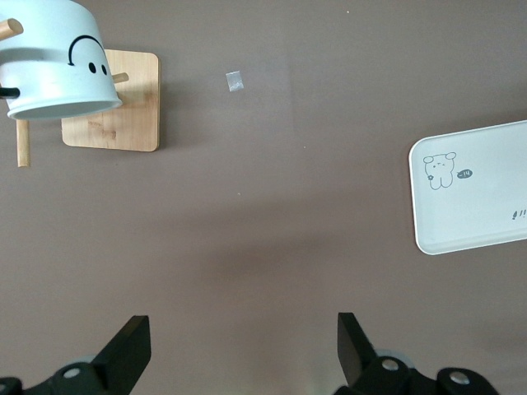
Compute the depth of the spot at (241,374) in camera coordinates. 64.0 cm.
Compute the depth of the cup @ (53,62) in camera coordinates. 26.0 cm.
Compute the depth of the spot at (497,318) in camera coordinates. 62.6 cm.
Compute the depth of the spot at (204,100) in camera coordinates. 54.0 cm.
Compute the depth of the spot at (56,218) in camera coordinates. 57.4 cm.
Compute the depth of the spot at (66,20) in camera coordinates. 26.5 cm.
